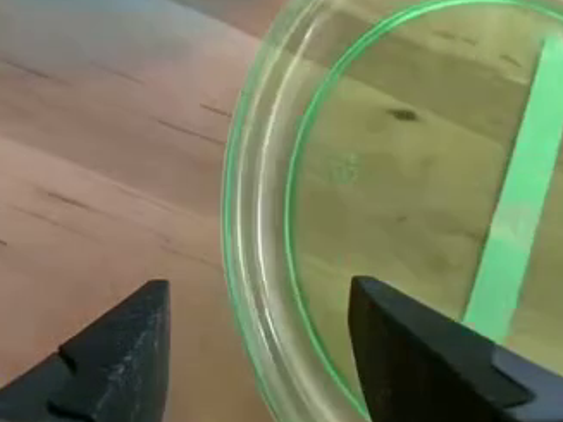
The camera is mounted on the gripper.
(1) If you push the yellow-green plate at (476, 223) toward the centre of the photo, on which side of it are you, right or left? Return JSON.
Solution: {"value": "right"}
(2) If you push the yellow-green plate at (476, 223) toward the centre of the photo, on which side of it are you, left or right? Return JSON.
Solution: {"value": "right"}
